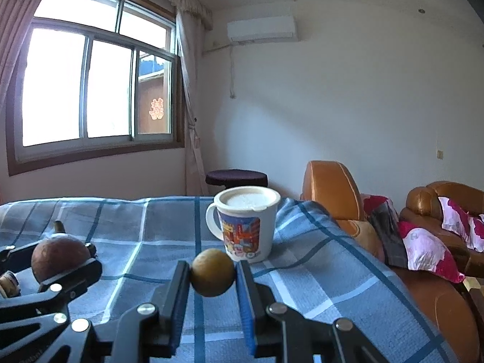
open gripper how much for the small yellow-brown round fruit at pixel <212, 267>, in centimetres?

~2.6 centimetres

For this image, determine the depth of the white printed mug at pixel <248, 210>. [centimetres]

~28.7 centimetres

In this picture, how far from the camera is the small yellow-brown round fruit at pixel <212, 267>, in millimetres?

~114 millimetres

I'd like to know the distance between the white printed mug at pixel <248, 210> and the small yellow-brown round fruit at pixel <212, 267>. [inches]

~7.2 inches

